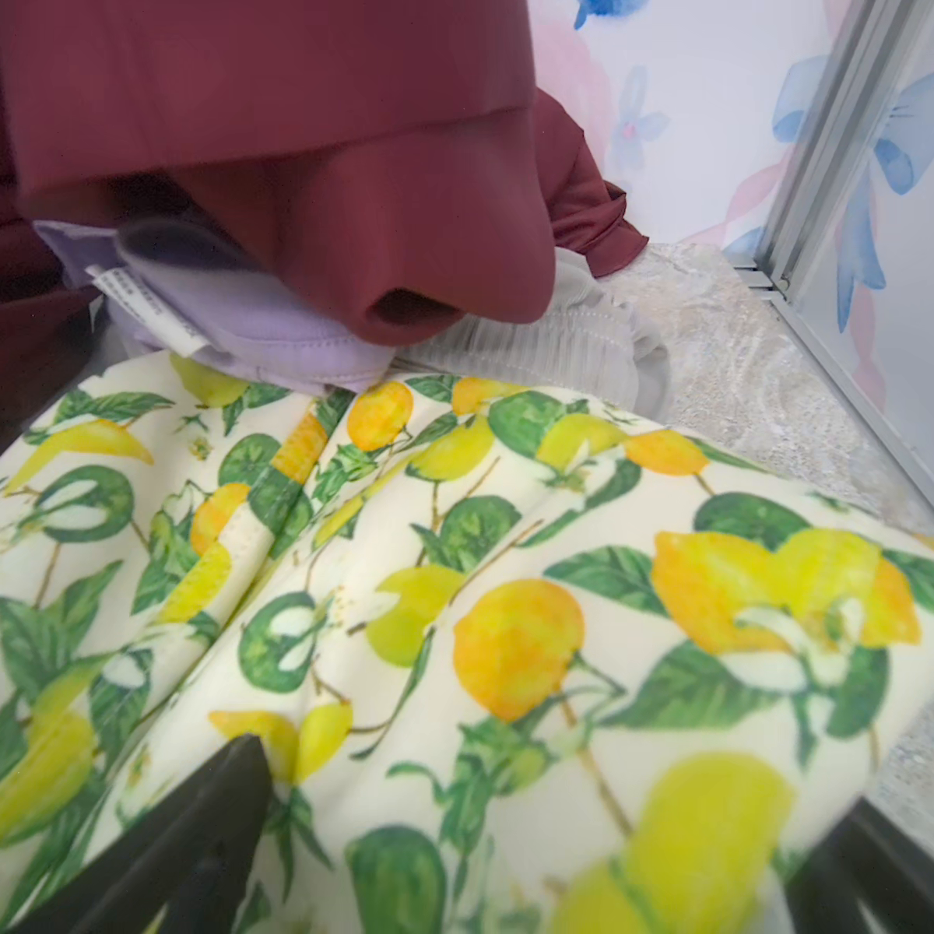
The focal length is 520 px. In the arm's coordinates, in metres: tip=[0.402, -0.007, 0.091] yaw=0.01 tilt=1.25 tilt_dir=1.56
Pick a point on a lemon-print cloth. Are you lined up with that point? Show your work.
Lemon-print cloth: pixel (368, 608)
Spot straight below the gripper: (491, 860)
Gap right in the image: about -0.027 m
Gap up in the image: about 0.019 m
Image right, in the arm's axes = (cos(yaw), sin(yaw)) = (cos(0.01), sin(0.01)) = (1.000, 0.010)
Image up, in the arm's axes = (-sin(yaw), cos(yaw)) = (-0.010, 1.000)
Move = gap right * image right + gap up * image up = -0.027 * (1.000, 0.010) + 0.019 * (-0.010, 1.000) = (-0.027, 0.019) m
Goal = tip + move = (0.402, -0.007) + (-0.027, 0.019) = (0.375, 0.012) m
Length of the move = sqrt((-0.027)^2 + 0.019^2) = 0.033 m
Lined up (within 0.02 m)? 0.033 >= 0.02, so no
